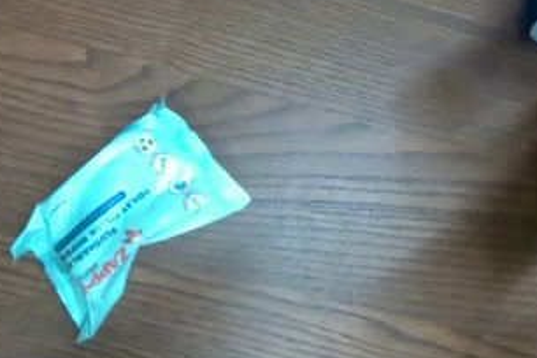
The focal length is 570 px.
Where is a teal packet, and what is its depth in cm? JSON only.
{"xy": [151, 188], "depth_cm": 32.8}
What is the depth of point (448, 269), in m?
0.383
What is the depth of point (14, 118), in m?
0.344
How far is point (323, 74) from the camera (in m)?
0.380
